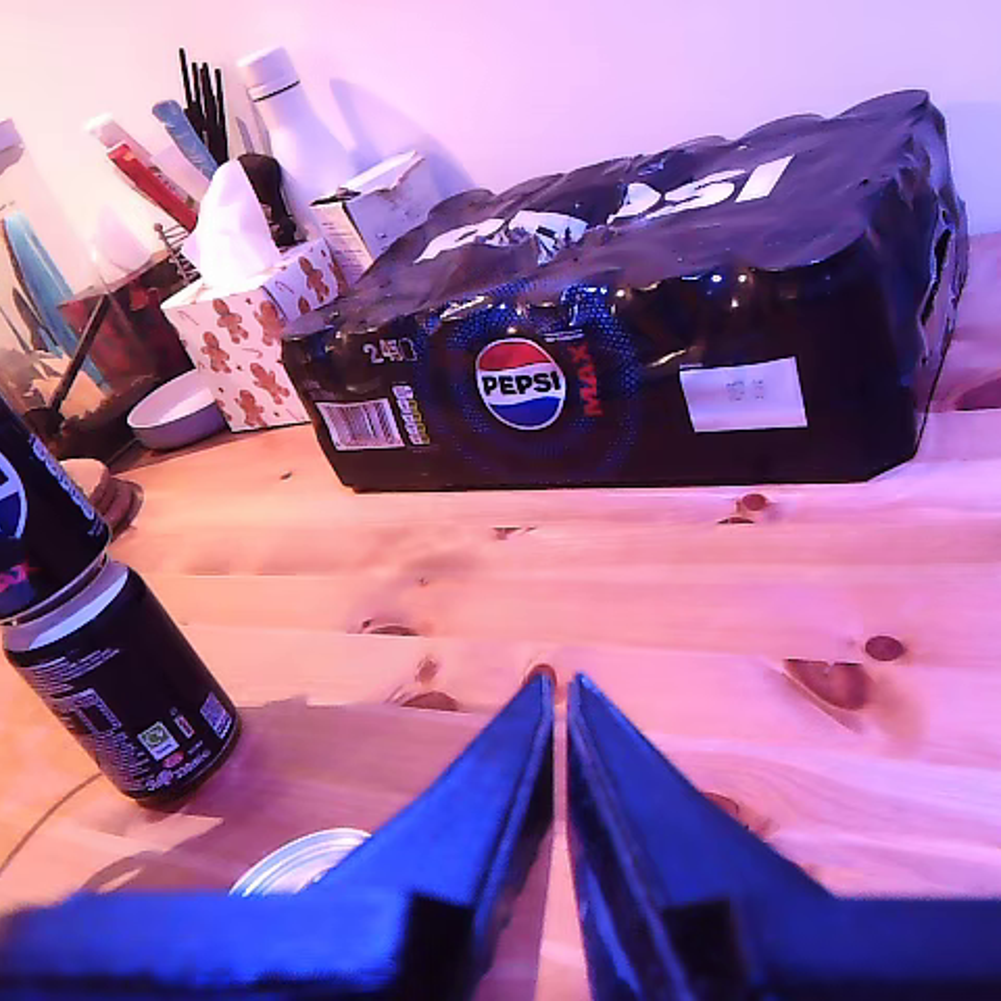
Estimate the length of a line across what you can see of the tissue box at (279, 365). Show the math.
True span ≈ 12.5 cm
Opposite edges: (248, 281), (301, 422)
Span in pixels = sqrt((301 - 248)^2 + (422 - 281)^2) = 151 px
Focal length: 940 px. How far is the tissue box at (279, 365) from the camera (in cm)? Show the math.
Depth = focal length * true span / span in pixels = 940 * 12.5 / 151 = 77.8 cm
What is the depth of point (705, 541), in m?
0.48
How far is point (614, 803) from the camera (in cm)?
9.3
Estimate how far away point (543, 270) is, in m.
0.55
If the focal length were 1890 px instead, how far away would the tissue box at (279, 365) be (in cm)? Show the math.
Depth = focal length * true span / span in pixels = 1890 * 12.5 / 151 = 156.5 cm
